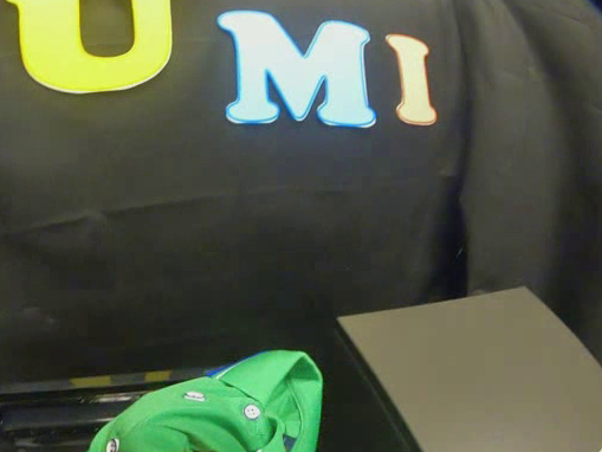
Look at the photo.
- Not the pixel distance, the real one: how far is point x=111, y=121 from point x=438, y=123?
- 0.865 m
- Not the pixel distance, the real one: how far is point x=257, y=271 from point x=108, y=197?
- 0.397 m
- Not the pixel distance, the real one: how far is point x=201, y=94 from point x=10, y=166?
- 0.406 m
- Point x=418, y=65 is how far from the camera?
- 0.962 m
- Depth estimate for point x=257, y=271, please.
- 0.908 m
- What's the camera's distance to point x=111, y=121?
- 0.653 m
